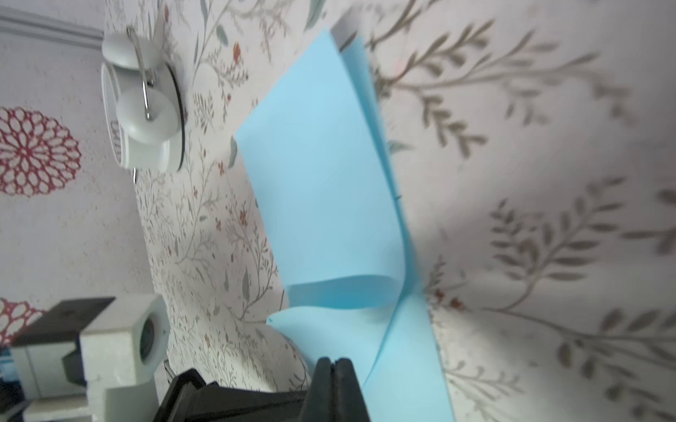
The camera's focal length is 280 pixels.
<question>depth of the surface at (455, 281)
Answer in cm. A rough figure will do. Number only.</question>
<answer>10</answer>
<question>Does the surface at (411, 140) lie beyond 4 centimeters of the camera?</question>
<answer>Yes.</answer>
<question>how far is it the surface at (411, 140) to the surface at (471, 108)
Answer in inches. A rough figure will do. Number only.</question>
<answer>1</answer>
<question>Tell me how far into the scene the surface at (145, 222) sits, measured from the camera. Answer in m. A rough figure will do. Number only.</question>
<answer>0.57</answer>
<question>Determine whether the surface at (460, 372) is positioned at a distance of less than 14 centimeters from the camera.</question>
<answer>Yes.</answer>
